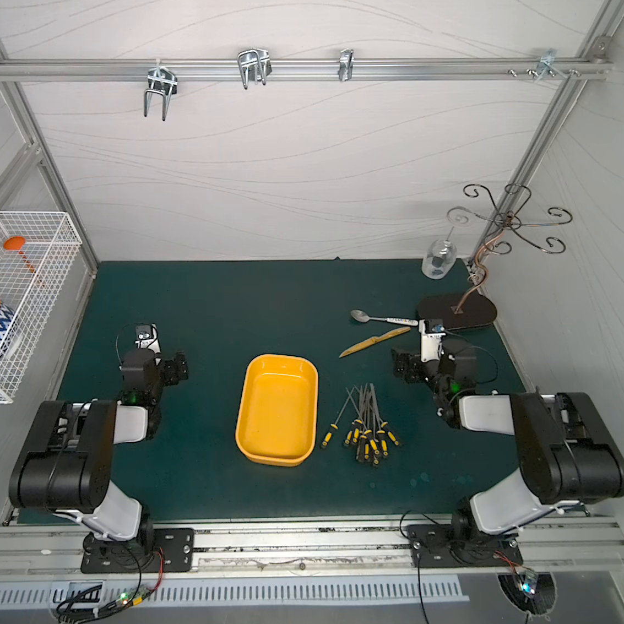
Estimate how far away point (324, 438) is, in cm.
88.1
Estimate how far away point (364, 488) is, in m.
0.83
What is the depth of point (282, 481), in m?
0.84
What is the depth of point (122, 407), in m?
0.64
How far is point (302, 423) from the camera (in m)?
0.91
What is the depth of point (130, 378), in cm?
72.6
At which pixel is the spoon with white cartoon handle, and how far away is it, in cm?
(355, 314), 109.5 cm
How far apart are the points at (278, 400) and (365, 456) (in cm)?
22.3
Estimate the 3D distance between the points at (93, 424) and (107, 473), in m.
0.06
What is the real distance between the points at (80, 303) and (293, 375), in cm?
68.1
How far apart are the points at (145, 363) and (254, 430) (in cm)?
31.3
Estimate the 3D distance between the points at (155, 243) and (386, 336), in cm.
71.8
